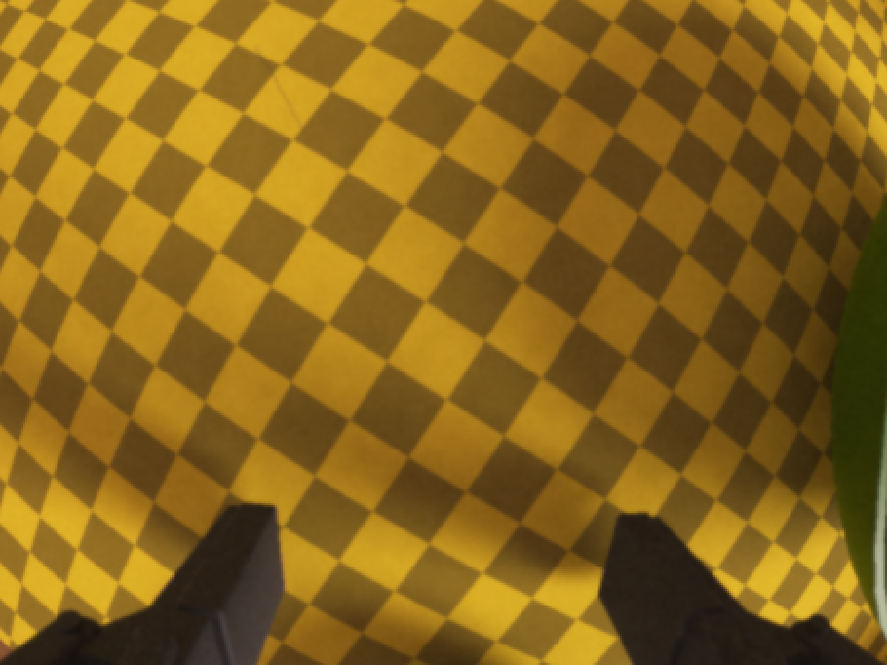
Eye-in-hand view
Prompt: If the end effector should aim straight at the bowl at column 874, row 375, what in-plane move is needed? Give it in centimetres. Digits only. Use signs: + is left and up.
Response: (-8.4, 5.0)

Prompt: By how much, and which way, is the spot at column 78, row 147 off to the side of the gripper? Give it in centimetres. Digits only. Count left as positive.
Response: 9.9

Prompt: Figure out the three-component gripper-frame offset to the spot at column 258, row 412. Give it in centimetres. Digits only. Count left and up and forward as positive.
Response: (4.3, 3.3, 0.9)

Prompt: How far does the TCP still need to travel forward to reach the level of the spot at column 78, row 147? Give it in centimetres. Digits only.
Response: 1.9

Prompt: in gripper-cam coordinates, is the spot at column 78, row 147 an up move or a down move?
Response: up

